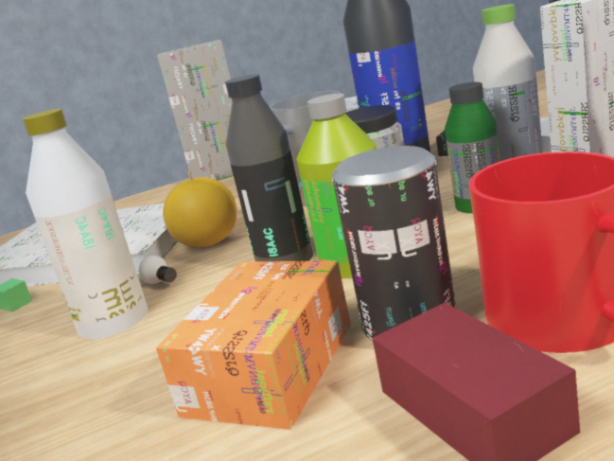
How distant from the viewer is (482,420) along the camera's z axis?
0.983 ft

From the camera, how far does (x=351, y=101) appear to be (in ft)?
2.831

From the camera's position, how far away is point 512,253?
0.379 meters

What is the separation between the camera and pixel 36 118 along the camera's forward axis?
476 millimetres

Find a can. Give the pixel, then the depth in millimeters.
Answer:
(394, 235), 391 millimeters

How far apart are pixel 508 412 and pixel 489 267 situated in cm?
12.1

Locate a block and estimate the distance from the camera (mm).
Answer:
(479, 389), 314 mm

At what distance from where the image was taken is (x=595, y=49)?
507mm

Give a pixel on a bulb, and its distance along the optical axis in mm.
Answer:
(156, 270), 591 mm

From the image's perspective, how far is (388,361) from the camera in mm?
367

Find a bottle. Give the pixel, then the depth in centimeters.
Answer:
(265,176), 54.3 centimeters

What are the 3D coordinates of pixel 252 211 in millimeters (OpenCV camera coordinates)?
(-48, -17, 559)

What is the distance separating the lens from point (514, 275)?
384mm

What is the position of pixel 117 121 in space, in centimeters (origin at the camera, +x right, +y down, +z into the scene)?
(-84.2, -48.4, 281.8)

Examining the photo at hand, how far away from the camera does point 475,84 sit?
58.3 centimetres

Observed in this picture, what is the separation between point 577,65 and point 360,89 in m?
0.267

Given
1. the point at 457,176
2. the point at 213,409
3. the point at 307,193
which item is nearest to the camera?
the point at 213,409

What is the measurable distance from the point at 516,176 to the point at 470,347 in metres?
0.145

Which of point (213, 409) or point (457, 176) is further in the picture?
point (457, 176)

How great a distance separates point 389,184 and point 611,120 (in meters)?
0.269

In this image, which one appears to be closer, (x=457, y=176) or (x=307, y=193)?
(x=307, y=193)
